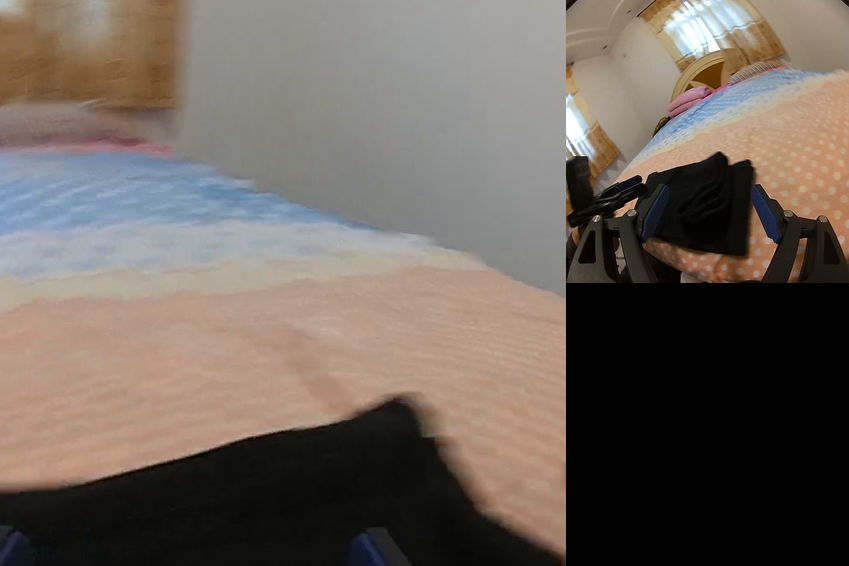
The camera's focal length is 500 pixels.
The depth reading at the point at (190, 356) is 1.2 ft.
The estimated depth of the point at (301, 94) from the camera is 5.7 ft.
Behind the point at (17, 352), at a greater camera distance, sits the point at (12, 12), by 3.4 ft.
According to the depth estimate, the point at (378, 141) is 5.1 ft from the camera.
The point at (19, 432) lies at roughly 0.8 ft from the camera.
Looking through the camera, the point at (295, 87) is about 5.8 ft away.
